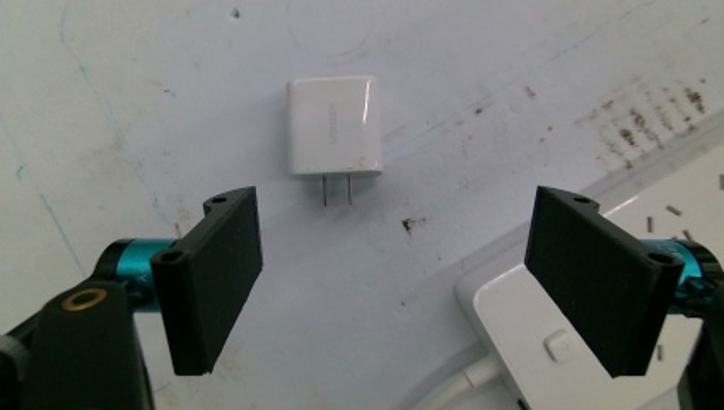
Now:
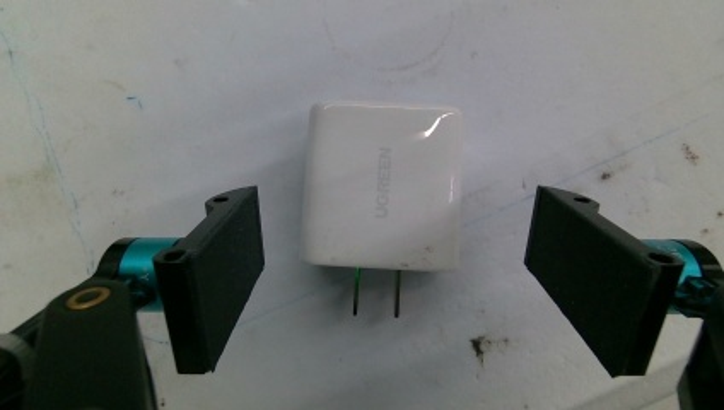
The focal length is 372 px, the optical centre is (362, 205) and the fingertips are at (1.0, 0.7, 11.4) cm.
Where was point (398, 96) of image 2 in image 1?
[344, 73]
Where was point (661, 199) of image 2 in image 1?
[514, 122]
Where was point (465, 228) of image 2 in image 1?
[392, 152]
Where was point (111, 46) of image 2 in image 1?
[149, 58]
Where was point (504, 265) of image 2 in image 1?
[419, 173]
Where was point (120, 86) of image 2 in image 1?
[159, 83]
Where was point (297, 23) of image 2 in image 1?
[272, 30]
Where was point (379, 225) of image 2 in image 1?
[332, 148]
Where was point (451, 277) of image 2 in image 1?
[386, 183]
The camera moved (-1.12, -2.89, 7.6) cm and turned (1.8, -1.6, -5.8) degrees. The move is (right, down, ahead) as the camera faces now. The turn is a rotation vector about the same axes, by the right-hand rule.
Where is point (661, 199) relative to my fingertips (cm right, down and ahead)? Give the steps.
Match in image 1: (514, 122)
Lens distortion: small
With the camera's turn undone = (514, 122) rotated by (-1.8, 1.6, 5.8) degrees = (532, 150)
Disparity in x = 532 - 661 = -129 px
Pixels from centre = 532 - 362 = 170 px
Depth = (focal length * move right - pixels from centre * move ahead) / disparity = (372 * (-1.12) - 170 * 7.6) / (-129) = (-416.64 - 1292) / (-129) = -1708.64 / (-129) = 13.2 cm
Right of the camera = (x - centre x) * depth / focal length = (661 - 362) * 13.2 / 372 = 10.6 cm
Down from the camera = (y - centre y) * depth / focal length = (199 - 205) * 13.2 / 372 = -0.2 cm
Offset = (right, down, depth) - fingertips = (10.6, -0.2, 13.2) - (1.0, 0.7, 11.4) = (9.6, -0.9, 1.8) cm
Between the fingers? no
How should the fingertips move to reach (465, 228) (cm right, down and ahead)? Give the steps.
Match in image 1: (392, 152)
Lens distortion: small
With the camera's turn undone = (392, 152) rotated by (-1.8, 1.6, 5.8) degrees = (407, 168)
Disparity in y = 168 - 228 = -60 px
Pixels from centre = 168 - 205 = -37 px
Depth = (focal length * move down - pixels from centre * move ahead) / disparity = (372 * (-2.89) - (-37) * 7.6) / (-60) = (-1075.08 - (-281.2)) / (-60) = -793.88 / (-60) = 13.2 cm
Right of the camera = (x - centre x) * depth / focal length = (465 - 362) * 13.2 / 372 = 3.7 cm
Down from the camera = (y - centre y) * depth / focal length = (228 - 205) * 13.2 / 372 = 0.8 cm
Offset = (right, down, depth) - fingertips = (3.7, 0.8, 13.2) - (1.0, 0.7, 11.4) = (2.7, 0.1, 1.8) cm
Between the fingers? no
